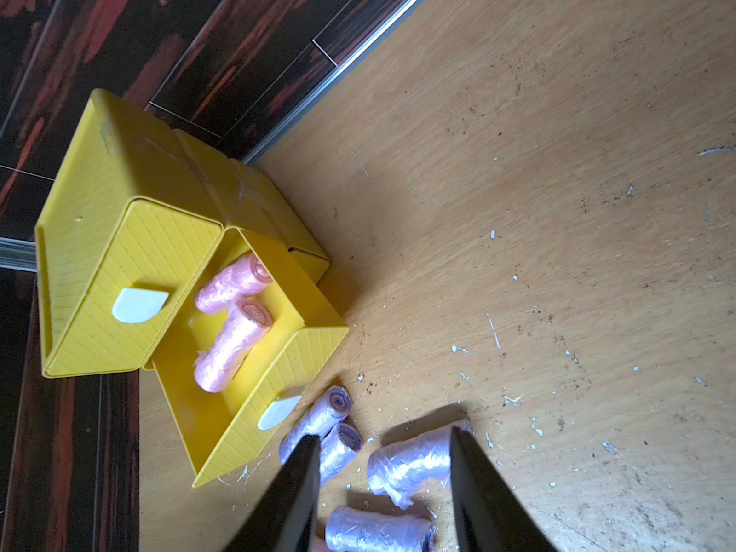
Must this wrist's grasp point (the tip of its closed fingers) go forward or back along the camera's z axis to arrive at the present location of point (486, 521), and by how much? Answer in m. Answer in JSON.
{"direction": "back", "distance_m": 0.034}

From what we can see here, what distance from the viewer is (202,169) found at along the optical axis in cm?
34.1

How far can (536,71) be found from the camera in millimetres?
301

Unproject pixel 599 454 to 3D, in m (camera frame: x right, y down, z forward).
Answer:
(0.177, 0.128, 0.232)

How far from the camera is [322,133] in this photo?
463mm

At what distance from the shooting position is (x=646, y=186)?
9.40 inches

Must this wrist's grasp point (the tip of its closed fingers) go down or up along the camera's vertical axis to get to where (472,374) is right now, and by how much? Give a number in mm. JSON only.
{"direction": "down", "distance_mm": 37}

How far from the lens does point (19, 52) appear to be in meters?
0.37

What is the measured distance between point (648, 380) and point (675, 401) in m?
0.02

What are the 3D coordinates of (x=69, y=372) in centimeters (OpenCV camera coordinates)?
(-27.3, 8.2, 29.2)

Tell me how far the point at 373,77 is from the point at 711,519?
51.1cm

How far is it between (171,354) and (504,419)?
36.8 centimetres

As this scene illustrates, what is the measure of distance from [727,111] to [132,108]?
0.53 m

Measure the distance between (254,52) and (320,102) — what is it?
0.11 meters

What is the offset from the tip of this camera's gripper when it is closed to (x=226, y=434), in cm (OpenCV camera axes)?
(-12.2, 7.4, 16.8)

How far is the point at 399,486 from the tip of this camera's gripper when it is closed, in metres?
0.23

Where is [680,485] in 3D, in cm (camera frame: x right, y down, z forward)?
(21.4, 13.4, 20.6)

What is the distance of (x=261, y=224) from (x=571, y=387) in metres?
0.32

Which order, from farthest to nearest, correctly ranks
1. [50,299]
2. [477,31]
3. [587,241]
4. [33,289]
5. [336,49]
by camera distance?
1. [33,289]
2. [336,49]
3. [477,31]
4. [50,299]
5. [587,241]

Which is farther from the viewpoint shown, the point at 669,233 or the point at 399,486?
the point at 399,486

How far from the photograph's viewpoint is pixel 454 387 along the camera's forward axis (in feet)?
0.98

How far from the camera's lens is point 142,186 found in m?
0.24

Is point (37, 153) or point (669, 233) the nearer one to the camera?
point (669, 233)

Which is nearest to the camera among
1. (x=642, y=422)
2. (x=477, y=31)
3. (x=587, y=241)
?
(x=642, y=422)

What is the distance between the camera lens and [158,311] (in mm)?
304

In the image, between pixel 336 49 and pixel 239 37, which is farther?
pixel 336 49

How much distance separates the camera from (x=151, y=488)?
574 mm
